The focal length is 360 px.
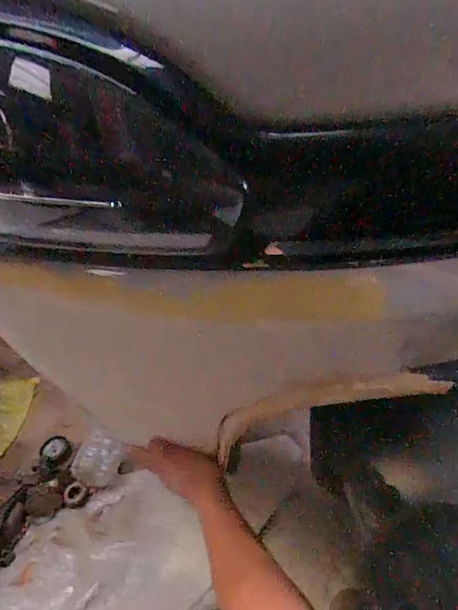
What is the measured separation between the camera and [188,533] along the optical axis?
74.9cm

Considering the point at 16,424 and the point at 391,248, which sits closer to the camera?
the point at 391,248

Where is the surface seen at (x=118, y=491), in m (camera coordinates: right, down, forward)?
(-0.255, 0.433, 0.839)

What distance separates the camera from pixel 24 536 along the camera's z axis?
0.783 metres

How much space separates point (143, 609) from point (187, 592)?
0.082m

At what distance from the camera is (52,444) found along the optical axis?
93.0 cm

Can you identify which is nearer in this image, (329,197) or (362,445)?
(329,197)

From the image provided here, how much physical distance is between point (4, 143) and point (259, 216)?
6.93 inches

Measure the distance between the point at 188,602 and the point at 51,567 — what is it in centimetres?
29.3

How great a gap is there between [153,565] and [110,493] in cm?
19.5

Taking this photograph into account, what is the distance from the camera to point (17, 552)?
75.9cm

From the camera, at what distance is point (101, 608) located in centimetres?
65.2

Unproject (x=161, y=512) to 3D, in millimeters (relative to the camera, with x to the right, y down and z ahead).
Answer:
(-146, 453, 782)

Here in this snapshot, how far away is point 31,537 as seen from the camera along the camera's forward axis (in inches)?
30.81

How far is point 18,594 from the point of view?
27.30 inches

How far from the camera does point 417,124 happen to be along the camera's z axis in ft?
0.631

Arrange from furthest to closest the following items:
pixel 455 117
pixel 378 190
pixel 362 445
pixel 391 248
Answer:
pixel 362 445 > pixel 391 248 > pixel 378 190 > pixel 455 117

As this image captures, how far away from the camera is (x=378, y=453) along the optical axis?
1.347ft

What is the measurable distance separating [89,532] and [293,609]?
0.617 m

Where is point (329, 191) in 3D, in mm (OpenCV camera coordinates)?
(65, -73, 232)

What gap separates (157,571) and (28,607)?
23.9cm

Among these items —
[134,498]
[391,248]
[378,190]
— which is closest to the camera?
[378,190]

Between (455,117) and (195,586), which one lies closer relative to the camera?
(455,117)
